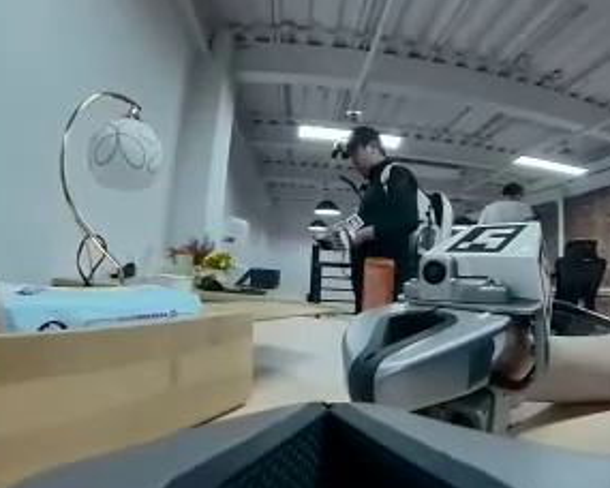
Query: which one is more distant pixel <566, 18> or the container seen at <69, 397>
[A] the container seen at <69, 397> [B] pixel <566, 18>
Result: B
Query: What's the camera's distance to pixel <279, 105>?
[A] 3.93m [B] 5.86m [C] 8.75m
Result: A
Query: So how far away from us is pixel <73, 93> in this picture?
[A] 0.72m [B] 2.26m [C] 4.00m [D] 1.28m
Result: D
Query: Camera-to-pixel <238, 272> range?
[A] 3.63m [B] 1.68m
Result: B
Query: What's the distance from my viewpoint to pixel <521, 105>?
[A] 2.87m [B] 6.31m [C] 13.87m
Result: A
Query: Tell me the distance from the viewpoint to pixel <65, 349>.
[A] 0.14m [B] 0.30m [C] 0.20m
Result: A
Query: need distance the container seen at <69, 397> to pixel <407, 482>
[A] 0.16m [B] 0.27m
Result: A
